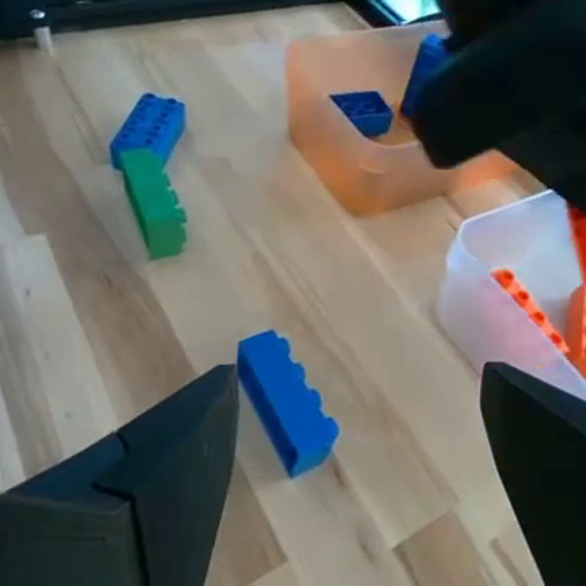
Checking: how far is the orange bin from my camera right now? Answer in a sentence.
Its depth is about 0.339 m.
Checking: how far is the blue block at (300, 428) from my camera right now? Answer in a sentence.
Its depth is about 0.238 m.
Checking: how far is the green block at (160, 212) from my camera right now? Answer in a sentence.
Its depth is about 0.301 m.
